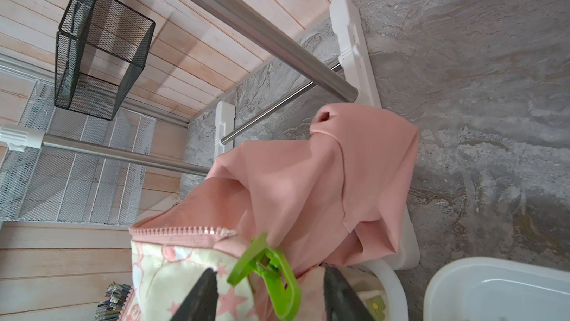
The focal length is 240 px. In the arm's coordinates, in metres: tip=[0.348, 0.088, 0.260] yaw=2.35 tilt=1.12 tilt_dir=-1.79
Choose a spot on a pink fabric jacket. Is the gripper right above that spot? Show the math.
Pink fabric jacket: at (320, 191)
Spot straight below the gripper: (450, 265)
Offset right in the image ≈ -0.017 m
Offset up in the image ≈ 0.047 m
Image right, in the arm's axes = (cos(yaw), sin(yaw)) = (cos(2.35), sin(2.35)) = (-0.703, 0.711)
Image up, in the arm's axes = (-sin(yaw), cos(yaw)) = (-0.711, -0.703)
Move = offset right · image right + offset up · image up = -0.017 · (-0.703, 0.711) + 0.047 · (-0.711, -0.703) = (-0.021, -0.045) m
Goal = tip + move = (0.348, 0.088) + (-0.021, -0.045) = (0.327, 0.043) m
Distance to move = √((-0.021)² + (-0.045)²) = 0.050 m
Lined up (within 0.02 m)? 0.050 ≥ 0.02, so no
